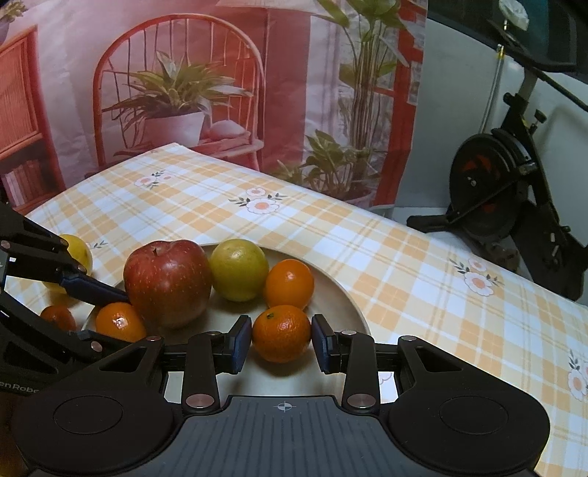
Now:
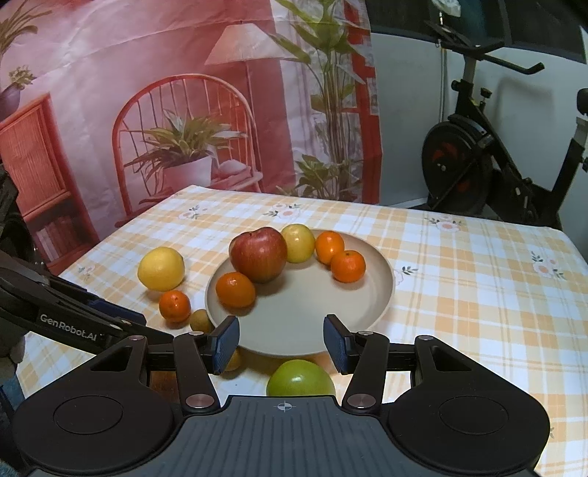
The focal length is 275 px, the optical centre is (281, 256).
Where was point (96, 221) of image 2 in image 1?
[64, 169]
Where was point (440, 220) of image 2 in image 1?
[470, 269]
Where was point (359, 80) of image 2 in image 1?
[402, 61]
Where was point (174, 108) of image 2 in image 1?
[170, 50]
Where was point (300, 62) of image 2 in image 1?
[335, 24]
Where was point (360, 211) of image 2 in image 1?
[363, 226]
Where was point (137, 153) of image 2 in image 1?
[118, 98]
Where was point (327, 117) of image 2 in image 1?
[355, 93]
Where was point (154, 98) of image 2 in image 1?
[149, 37]
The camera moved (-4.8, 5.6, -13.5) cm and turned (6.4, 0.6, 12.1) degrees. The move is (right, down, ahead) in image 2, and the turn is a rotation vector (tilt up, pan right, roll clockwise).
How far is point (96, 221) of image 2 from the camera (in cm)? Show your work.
In image 1: (64, 169)
Lens distortion: too large to triangulate
Depth ~ 64.2 cm
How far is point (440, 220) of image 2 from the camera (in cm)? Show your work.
In image 1: (470, 269)
Lens distortion: too large to triangulate
Depth ~ 39.0 cm
